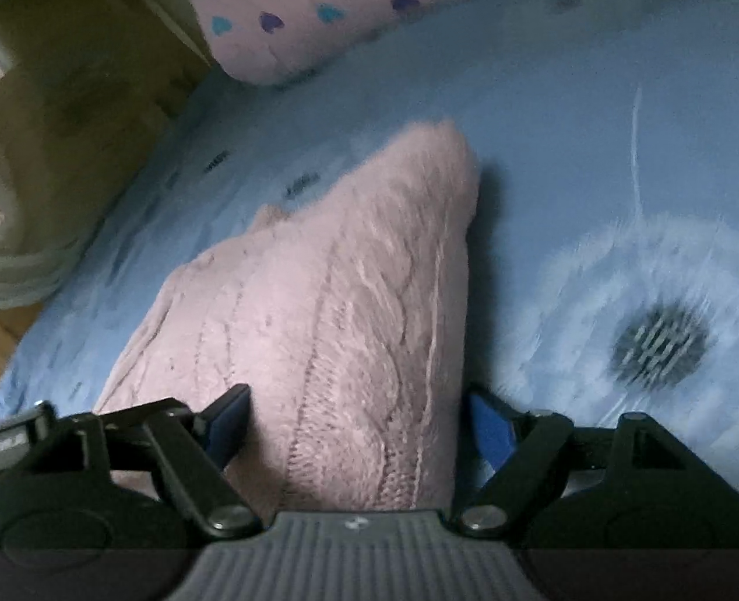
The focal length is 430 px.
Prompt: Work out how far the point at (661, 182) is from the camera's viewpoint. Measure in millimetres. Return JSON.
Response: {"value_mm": 164}

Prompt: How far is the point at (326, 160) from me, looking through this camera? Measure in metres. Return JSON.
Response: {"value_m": 0.409}

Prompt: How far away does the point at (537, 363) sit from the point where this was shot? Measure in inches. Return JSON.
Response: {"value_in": 6.0}

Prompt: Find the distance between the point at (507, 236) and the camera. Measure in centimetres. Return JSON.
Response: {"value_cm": 20.6}

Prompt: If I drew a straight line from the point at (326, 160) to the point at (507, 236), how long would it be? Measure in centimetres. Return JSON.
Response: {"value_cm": 25.4}

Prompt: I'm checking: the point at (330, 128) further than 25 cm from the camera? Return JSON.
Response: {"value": true}

